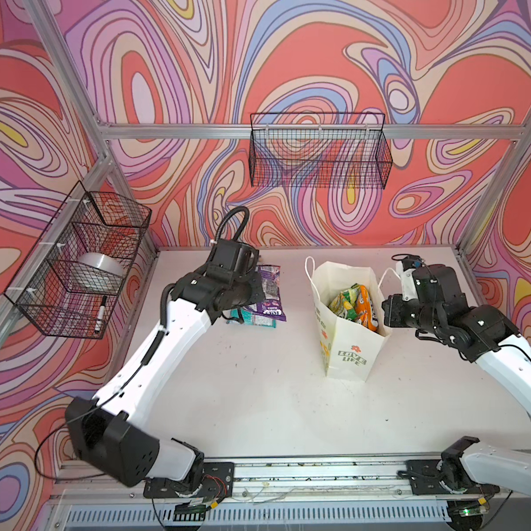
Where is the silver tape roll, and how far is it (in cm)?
(102, 265), 74.9 cm
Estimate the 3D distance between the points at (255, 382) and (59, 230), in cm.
61.4
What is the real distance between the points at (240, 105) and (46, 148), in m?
0.481
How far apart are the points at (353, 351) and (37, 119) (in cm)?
89.3
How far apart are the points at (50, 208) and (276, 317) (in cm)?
57.9
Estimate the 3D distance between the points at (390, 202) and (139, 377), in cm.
98.4
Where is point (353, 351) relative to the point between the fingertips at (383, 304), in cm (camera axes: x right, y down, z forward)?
-6.2, 11.9, 4.5
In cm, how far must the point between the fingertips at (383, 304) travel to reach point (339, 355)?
17.8
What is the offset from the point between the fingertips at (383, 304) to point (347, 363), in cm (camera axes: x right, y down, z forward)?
-7.0, 16.0, 8.4
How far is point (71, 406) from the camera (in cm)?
40.7
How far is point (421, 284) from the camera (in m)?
0.557
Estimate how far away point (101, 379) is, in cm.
94.6
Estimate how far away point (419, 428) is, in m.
0.827
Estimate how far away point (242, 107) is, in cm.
90.2
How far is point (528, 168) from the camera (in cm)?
94.9
